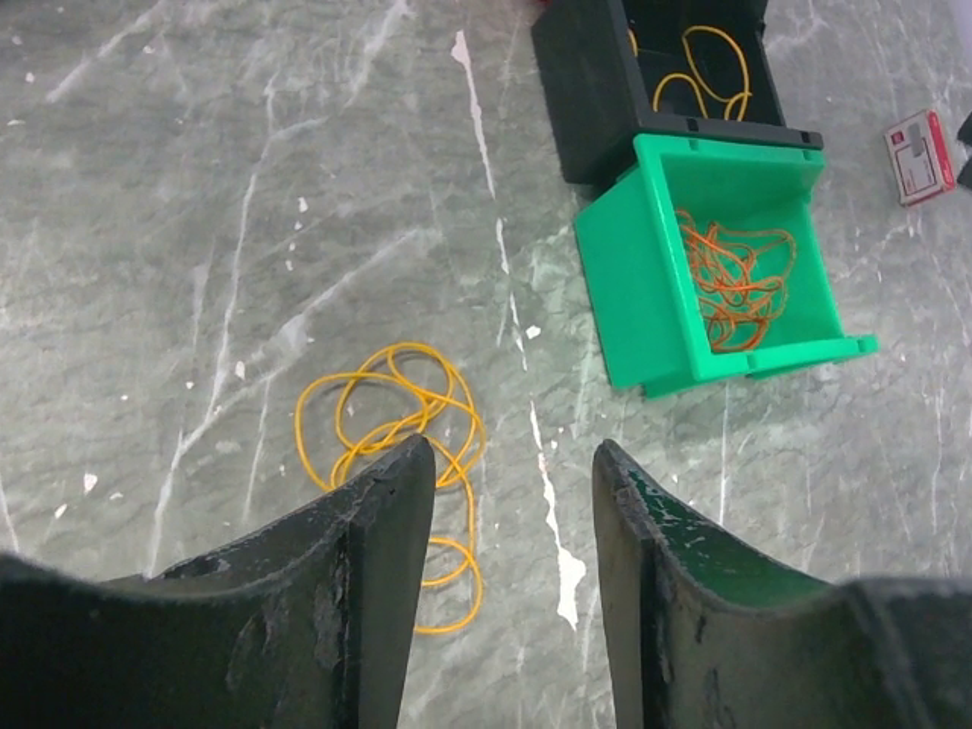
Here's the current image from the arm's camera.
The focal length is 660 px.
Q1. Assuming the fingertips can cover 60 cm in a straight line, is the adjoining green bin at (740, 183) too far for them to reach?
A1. nope

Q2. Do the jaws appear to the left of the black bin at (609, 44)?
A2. yep

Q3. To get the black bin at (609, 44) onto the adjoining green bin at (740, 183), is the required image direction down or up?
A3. down

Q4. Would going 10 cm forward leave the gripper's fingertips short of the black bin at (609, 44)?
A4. yep

